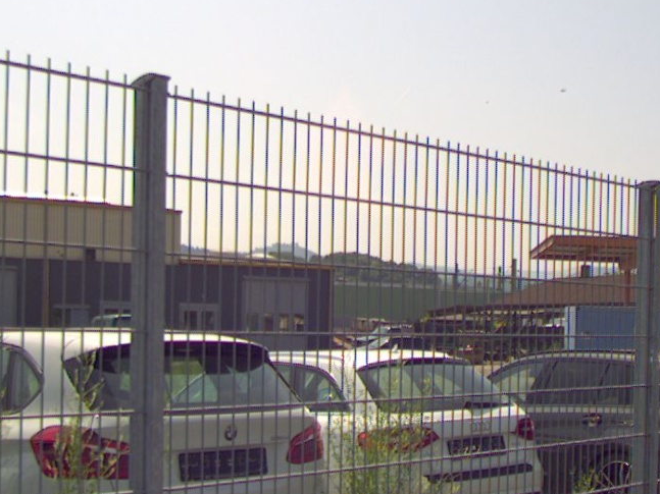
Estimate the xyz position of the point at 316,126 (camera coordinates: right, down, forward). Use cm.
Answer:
(-4, -34, 303)

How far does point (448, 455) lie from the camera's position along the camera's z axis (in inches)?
256

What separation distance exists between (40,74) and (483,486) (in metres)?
4.77

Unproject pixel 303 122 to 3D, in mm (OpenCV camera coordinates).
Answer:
(-78, -346, 2987)

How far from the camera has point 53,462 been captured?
4.42 metres

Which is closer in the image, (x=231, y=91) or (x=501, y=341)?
(x=231, y=91)

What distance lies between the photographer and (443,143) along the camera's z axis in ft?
10.6

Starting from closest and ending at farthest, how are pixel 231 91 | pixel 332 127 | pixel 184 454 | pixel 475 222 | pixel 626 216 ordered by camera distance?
pixel 231 91
pixel 332 127
pixel 475 222
pixel 626 216
pixel 184 454

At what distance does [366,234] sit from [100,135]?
0.95 metres

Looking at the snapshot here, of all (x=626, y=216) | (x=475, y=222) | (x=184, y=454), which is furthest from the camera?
(x=184, y=454)

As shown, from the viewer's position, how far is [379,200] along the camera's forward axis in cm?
317

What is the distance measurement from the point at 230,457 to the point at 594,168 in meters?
2.22

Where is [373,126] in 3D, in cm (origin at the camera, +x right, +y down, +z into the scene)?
(13, -35, 314)

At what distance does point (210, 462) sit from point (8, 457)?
3.33 feet

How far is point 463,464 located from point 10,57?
4.84m

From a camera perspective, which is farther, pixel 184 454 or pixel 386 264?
pixel 184 454

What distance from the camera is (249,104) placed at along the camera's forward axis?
110 inches

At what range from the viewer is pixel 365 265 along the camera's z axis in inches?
123

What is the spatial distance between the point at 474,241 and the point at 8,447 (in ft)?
8.81

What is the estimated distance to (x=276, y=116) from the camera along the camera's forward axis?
2.77 metres

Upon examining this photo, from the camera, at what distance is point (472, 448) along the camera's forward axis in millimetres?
6699

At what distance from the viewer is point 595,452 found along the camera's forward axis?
8.00m

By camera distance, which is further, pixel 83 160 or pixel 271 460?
pixel 271 460
